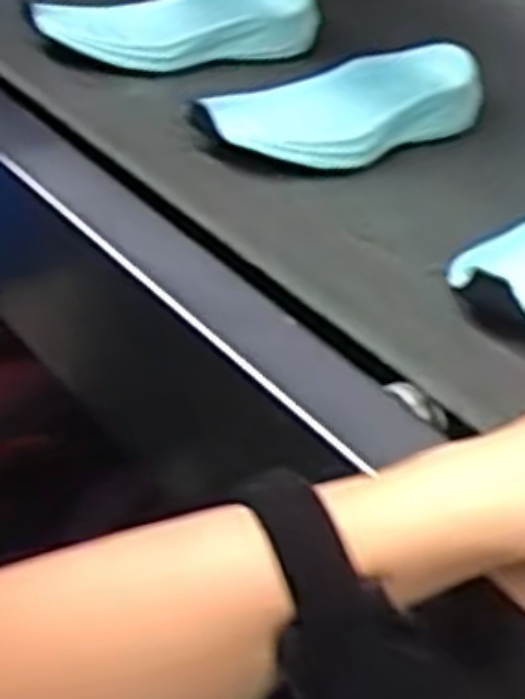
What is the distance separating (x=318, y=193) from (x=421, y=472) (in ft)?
1.02

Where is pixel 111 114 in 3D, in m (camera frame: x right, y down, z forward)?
(-0.090, -0.140, 0.744)

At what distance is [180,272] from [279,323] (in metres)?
0.06

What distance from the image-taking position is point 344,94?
734 mm

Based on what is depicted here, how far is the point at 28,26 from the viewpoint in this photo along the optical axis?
836 mm

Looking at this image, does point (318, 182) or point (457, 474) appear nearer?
point (457, 474)

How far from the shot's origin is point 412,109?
72.2 centimetres

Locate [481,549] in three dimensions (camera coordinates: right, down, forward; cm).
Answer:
(6.6, 6.0, 37.5)

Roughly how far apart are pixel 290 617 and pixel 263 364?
0.17m

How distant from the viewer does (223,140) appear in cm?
68.2

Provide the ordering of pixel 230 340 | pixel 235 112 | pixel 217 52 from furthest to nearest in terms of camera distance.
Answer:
1. pixel 217 52
2. pixel 235 112
3. pixel 230 340

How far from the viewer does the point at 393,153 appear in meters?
0.72

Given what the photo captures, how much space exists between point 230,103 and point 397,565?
413 mm

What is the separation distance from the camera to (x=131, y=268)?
57.8 centimetres

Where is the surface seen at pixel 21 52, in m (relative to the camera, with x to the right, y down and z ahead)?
(-0.162, -0.200, 0.838)

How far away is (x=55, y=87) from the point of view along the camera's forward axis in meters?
0.80

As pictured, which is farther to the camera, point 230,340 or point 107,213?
point 107,213

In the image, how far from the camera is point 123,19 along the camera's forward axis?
83.1 centimetres

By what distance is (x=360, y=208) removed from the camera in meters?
0.67

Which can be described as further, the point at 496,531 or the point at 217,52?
the point at 217,52

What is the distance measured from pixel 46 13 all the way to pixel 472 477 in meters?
0.55

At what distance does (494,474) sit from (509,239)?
0.22 m

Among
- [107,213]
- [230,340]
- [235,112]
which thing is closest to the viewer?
[230,340]
